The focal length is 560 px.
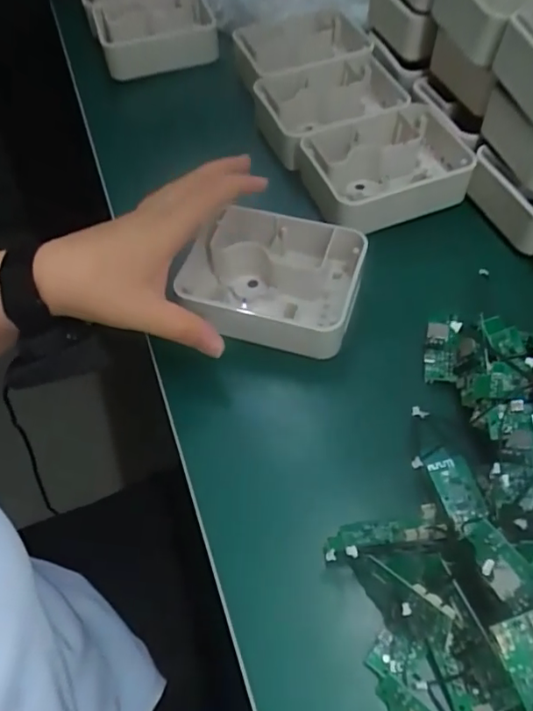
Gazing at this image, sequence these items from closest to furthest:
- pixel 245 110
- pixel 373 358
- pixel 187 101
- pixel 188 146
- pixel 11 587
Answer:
pixel 11 587 < pixel 373 358 < pixel 245 110 < pixel 187 101 < pixel 188 146

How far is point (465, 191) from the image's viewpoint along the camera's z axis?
467 mm

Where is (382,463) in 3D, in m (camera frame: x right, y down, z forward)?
(0.099, 0.092, 0.476)

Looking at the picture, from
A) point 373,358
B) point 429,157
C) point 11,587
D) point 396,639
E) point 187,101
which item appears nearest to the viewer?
point 11,587

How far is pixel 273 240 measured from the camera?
17.71 inches

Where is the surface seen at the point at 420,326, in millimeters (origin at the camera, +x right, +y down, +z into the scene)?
(115, -21, 415)

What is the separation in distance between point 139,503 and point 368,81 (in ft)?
1.55

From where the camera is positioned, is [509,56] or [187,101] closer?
[509,56]

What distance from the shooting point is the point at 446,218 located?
1.567ft

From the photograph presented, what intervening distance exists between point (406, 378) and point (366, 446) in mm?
87

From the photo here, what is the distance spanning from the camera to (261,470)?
1.640 feet

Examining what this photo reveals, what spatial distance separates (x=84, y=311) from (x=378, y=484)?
287 millimetres

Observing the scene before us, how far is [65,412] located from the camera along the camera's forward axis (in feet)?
1.91

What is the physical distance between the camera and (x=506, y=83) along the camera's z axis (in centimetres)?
43.2

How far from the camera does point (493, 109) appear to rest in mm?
448

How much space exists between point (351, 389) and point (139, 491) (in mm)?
280

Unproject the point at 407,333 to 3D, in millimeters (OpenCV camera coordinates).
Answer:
(105, -17, 417)

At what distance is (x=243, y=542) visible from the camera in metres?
0.55

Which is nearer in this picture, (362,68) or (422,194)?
(422,194)

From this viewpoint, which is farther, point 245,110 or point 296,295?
point 245,110

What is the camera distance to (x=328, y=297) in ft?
1.43

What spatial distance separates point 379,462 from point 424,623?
0.620 feet

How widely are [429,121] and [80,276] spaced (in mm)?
331
